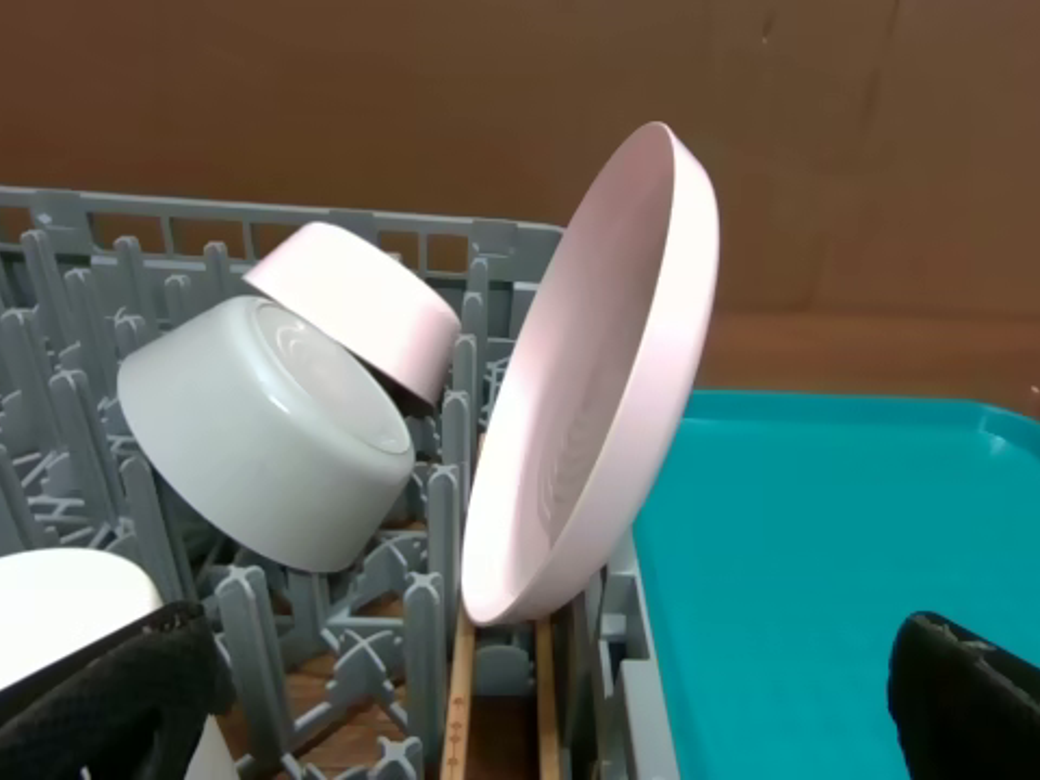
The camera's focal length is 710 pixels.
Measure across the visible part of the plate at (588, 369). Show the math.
Real size: about 14.4 cm
Edges: (507, 621), (685, 149)
Size in the image = sqrt((685 - 507)^2 + (621 - 149)^2) = 504 px
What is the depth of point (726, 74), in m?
0.535
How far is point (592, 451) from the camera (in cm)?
26.0
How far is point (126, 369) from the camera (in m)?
0.244
